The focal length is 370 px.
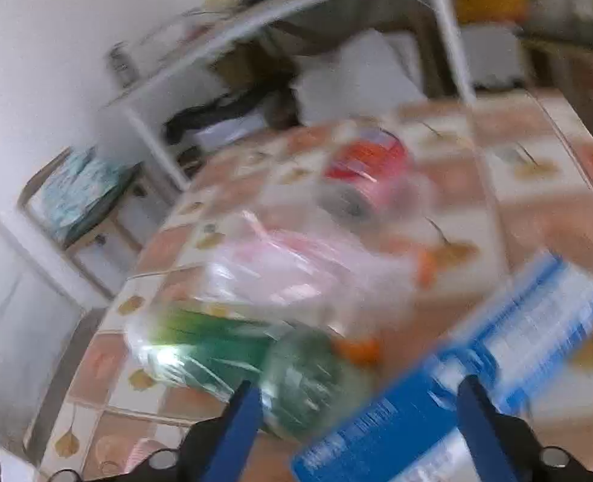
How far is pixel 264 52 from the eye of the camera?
6.335 ft

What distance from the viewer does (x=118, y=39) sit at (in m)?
1.757

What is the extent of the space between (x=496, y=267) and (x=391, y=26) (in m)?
1.607

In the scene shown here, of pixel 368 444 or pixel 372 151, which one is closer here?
pixel 368 444

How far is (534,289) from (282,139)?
0.528 m

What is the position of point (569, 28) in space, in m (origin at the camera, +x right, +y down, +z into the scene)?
(0.805, -0.725, 0.795)

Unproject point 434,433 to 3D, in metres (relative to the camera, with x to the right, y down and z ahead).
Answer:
(0.062, 0.089, 0.146)

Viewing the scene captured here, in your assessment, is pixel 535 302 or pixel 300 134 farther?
pixel 300 134

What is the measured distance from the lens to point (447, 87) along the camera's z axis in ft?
5.006

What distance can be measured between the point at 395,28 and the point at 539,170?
1.428 metres

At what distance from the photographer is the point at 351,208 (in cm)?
33.6

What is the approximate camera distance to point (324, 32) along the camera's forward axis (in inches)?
68.29

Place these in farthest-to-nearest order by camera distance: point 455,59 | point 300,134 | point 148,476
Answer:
1. point 455,59
2. point 300,134
3. point 148,476

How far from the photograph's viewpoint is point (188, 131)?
139.9 centimetres

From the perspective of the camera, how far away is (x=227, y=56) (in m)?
1.716

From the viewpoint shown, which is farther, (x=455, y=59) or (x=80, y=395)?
(x=455, y=59)

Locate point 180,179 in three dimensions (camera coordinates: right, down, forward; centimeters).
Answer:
(-47.4, -25.5, 144.7)

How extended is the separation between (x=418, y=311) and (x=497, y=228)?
0.101 meters

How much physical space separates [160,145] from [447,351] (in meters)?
1.409

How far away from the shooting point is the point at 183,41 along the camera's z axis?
120.8 cm

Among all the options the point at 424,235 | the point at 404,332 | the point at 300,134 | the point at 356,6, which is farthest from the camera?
the point at 356,6

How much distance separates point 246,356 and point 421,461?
10.8cm

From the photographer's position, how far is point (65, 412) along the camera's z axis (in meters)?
0.355
